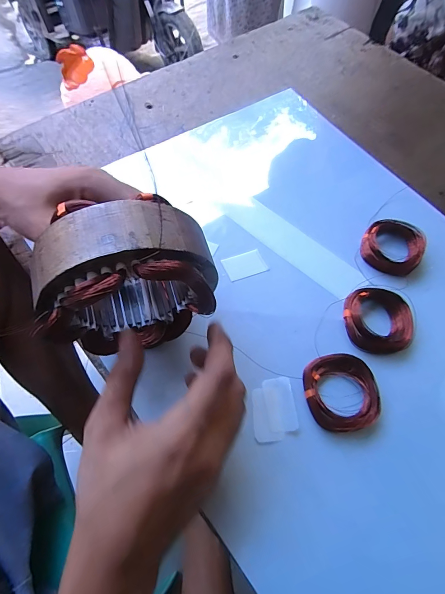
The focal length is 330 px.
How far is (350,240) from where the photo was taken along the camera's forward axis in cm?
36.9

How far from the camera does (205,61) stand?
1.664 feet

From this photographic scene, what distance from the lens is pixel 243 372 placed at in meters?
0.299

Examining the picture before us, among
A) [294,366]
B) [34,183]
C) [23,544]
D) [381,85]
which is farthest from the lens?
[381,85]

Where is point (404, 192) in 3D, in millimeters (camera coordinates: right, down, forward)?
(222, -128, 403)

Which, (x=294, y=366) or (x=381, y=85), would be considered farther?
(x=381, y=85)

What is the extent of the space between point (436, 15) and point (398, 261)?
692mm

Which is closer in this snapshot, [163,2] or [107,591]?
[107,591]

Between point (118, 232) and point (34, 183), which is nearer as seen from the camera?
point (118, 232)

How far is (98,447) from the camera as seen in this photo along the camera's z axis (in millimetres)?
197

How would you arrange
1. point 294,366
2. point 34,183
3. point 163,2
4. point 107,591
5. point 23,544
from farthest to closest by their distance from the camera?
point 163,2 > point 23,544 > point 294,366 > point 34,183 > point 107,591

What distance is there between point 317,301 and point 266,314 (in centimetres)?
5.4

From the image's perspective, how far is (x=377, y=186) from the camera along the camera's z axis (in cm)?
40.6

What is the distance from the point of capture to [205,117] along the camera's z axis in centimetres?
44.9

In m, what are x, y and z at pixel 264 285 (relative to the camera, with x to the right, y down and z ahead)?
(0.043, -0.012, 0.336)

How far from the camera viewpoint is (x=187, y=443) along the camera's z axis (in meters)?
0.191

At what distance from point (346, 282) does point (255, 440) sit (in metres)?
0.181

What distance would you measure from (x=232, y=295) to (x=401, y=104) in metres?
0.412

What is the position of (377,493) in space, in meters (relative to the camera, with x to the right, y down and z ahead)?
(0.148, 0.187, 0.314)

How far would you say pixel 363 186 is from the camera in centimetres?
40.3

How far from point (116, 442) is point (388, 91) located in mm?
590

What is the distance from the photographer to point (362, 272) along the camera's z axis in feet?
1.162

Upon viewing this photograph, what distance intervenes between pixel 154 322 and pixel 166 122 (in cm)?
30.6
